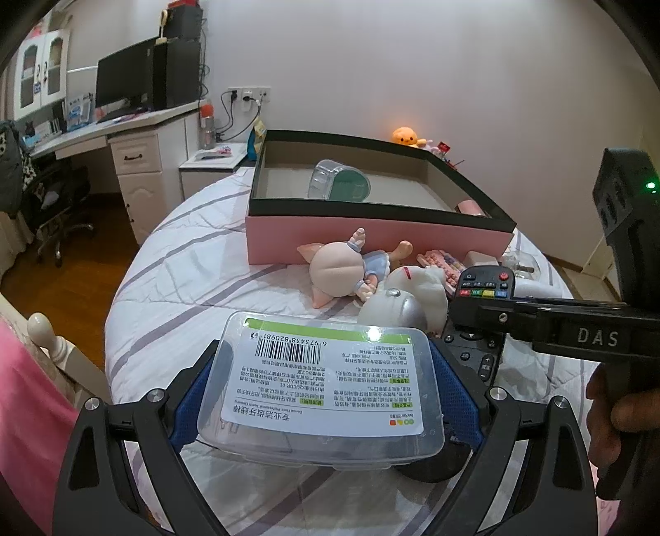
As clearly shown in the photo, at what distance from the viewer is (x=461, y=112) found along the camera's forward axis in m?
1.114

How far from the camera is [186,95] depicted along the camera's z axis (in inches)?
36.47

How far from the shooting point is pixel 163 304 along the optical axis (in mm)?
155

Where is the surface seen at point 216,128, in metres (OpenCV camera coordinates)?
(-0.620, -0.828, 1.212)

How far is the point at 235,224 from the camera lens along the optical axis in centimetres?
23.8

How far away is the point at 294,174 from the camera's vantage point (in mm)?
341

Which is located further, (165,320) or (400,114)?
(400,114)

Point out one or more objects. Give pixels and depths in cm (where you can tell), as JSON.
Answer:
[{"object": "clear plastic floss box", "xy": [326, 384]}, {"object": "pig doll", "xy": [342, 272], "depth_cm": 17.3}, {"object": "desk", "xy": [124, 136], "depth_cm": 72.9}]

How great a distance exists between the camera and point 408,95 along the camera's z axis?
1093 millimetres

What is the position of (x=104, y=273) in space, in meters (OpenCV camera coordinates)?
(-1.195, 0.010, 1.003)

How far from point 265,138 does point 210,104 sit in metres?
1.155

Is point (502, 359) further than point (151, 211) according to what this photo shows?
No

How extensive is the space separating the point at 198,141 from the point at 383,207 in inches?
53.64

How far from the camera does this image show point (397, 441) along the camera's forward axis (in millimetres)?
72

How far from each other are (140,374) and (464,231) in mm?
283

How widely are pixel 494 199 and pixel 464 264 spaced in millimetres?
1706

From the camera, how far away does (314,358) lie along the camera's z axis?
0.093 meters

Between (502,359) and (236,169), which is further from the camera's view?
(236,169)
